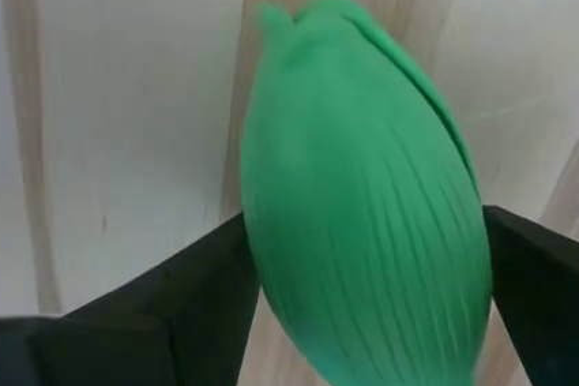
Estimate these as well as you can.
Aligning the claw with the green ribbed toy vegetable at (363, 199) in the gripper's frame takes 1cm left and 2cm up.
